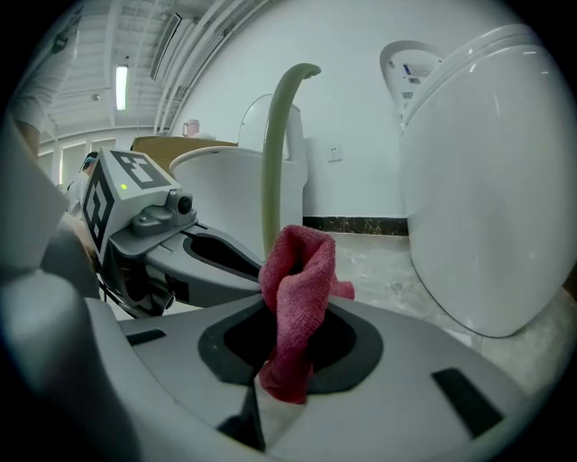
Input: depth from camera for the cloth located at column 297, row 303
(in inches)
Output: 2.5 inches.
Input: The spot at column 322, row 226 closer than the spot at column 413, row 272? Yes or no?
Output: No.
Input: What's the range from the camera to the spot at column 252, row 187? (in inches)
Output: 17.1 inches.
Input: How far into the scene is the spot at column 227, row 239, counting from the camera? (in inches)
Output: 6.3 inches.
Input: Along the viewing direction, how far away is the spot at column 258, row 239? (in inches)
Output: 19.4 inches.
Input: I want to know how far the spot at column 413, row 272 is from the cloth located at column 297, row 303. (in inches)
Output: 17.8 inches.
